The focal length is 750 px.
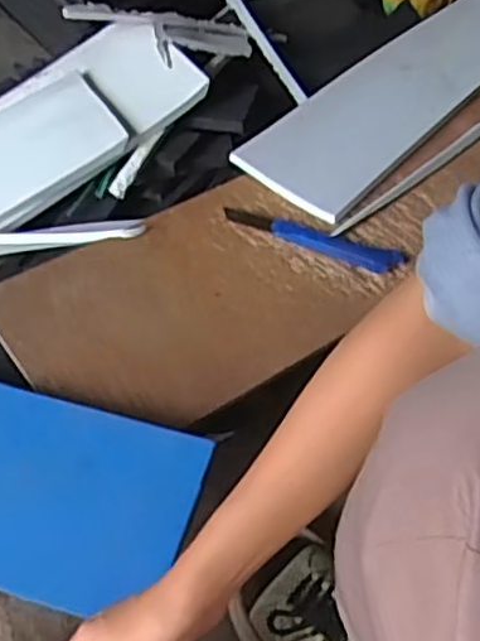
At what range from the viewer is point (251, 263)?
2.463 feet

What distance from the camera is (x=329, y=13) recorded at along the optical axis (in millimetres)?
1012

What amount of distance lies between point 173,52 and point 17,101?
0.18m

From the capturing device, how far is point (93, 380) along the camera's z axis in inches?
26.40

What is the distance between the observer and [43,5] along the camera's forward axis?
0.95 meters

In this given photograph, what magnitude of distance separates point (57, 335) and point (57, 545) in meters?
0.20

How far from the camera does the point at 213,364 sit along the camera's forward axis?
0.68 metres

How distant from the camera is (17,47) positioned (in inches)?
40.80

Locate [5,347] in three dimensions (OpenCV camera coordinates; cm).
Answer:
(-20.8, 2.5, 68.5)

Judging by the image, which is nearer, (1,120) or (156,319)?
(156,319)

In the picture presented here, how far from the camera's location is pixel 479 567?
9.19 inches

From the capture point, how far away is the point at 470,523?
0.23 metres

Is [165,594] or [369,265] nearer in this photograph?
[165,594]

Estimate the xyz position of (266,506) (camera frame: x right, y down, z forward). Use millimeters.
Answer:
(15, 102, 409)

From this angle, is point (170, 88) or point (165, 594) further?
point (170, 88)

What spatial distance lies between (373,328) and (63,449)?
32.3cm

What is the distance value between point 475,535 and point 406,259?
0.54m

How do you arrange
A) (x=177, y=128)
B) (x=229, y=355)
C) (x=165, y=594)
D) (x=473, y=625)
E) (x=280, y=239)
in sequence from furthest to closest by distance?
(x=177, y=128), (x=280, y=239), (x=229, y=355), (x=165, y=594), (x=473, y=625)

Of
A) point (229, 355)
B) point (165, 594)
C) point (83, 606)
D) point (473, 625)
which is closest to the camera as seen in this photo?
point (473, 625)

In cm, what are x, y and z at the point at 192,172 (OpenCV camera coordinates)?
(-5.3, -16.6, 85.5)

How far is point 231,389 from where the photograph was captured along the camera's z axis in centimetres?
66.3

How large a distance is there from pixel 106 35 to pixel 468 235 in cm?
64.9

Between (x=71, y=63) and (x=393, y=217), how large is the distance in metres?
0.41
